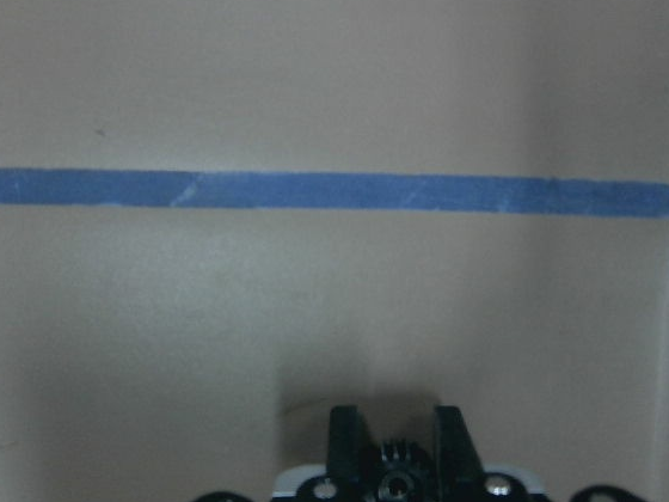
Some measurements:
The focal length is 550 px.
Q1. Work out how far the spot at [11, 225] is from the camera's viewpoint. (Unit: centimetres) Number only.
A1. 15.8

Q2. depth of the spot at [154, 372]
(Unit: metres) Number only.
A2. 0.159

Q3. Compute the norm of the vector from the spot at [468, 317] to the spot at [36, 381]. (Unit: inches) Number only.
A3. 4.9

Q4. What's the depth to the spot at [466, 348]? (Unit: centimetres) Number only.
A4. 15.5

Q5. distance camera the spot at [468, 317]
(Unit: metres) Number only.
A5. 0.154

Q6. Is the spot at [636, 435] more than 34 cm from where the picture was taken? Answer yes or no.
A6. no

